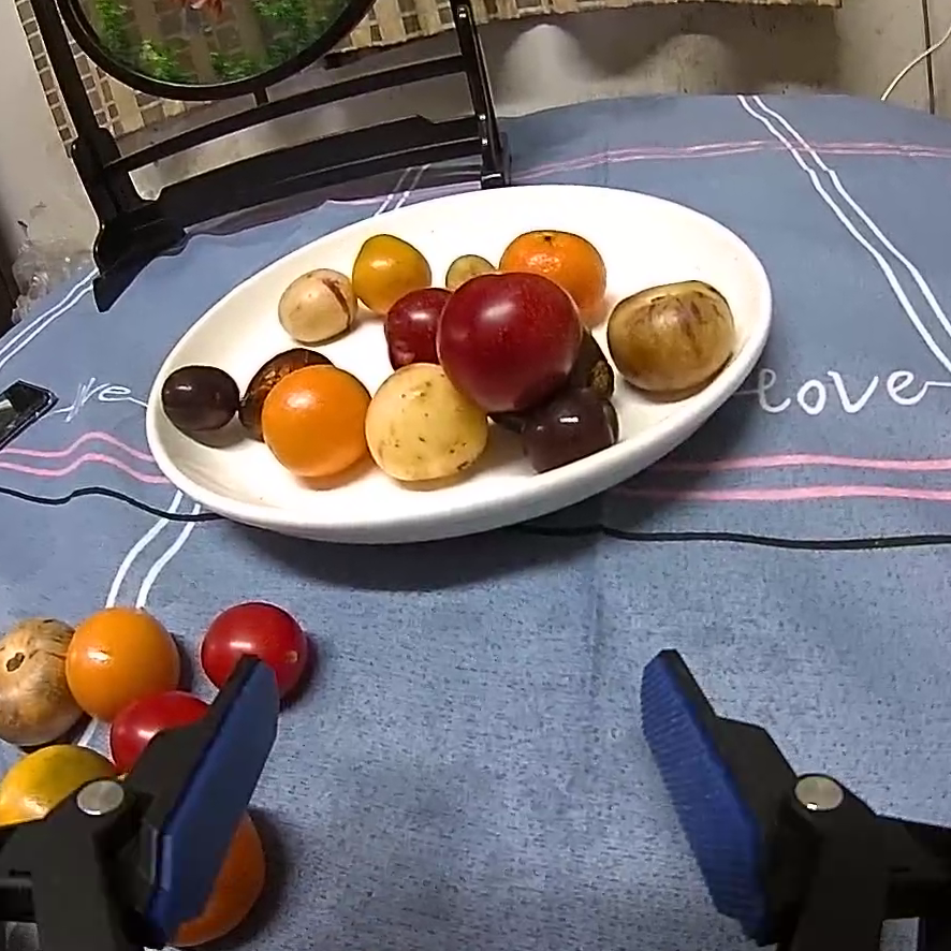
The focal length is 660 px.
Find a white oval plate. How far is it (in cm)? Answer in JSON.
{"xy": [720, 246], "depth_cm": 25.2}
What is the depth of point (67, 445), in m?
0.308
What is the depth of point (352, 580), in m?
0.202
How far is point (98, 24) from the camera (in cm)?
38.3
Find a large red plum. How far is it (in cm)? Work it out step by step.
Location: (511, 339)
Edges: (437, 342), (581, 342)
Span in pixels = 581 - 437 = 144 px
Real span: about 4.1 cm
Distance = focal length * real span / span in pixels = 660 * 4.1 / 144 = 18.8 cm
